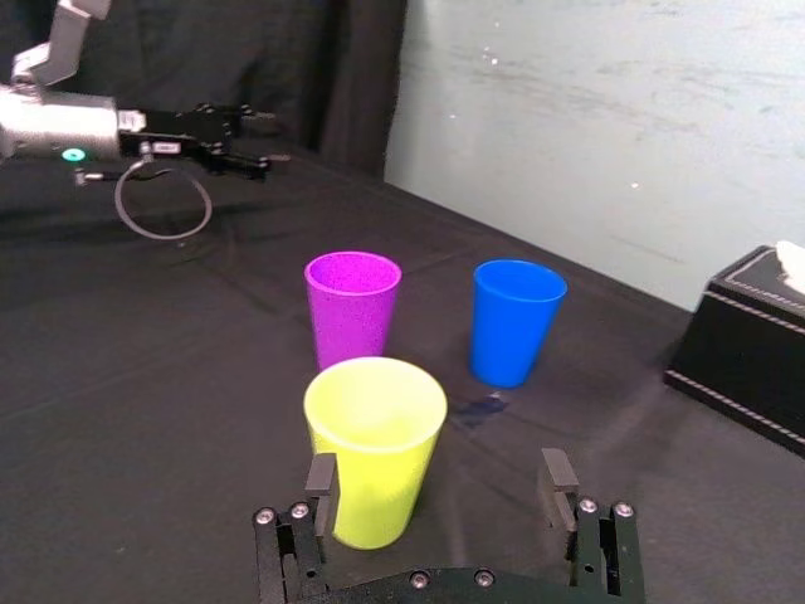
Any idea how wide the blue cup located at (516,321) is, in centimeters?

about 6 centimeters

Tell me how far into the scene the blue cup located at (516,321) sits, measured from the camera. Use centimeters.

about 34 centimeters

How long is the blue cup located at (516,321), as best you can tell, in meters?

about 0.10 meters

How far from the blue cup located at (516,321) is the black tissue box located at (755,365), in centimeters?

about 17 centimeters

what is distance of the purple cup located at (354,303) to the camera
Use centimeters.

about 31 centimeters

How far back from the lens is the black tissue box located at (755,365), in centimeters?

about 34 centimeters

